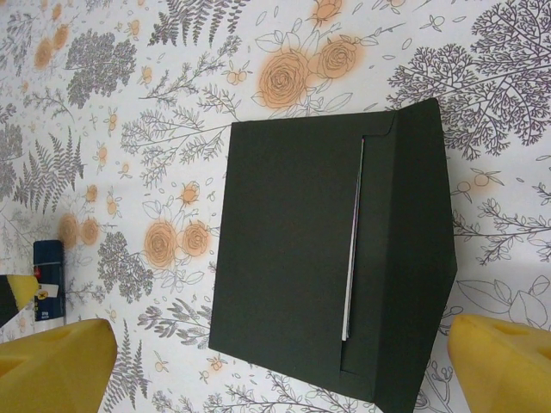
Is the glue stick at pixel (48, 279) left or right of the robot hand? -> left
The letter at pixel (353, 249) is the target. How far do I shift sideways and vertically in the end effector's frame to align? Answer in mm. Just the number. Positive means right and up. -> (46, -40)
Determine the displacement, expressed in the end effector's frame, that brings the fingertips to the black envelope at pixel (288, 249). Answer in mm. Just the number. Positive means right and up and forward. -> (7, -53, 127)
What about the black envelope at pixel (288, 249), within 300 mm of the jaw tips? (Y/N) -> Y
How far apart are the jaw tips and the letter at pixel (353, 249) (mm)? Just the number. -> 122
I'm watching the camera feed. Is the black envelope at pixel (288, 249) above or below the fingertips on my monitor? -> above
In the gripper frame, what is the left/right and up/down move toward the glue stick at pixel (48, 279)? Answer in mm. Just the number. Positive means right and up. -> (-239, -144)
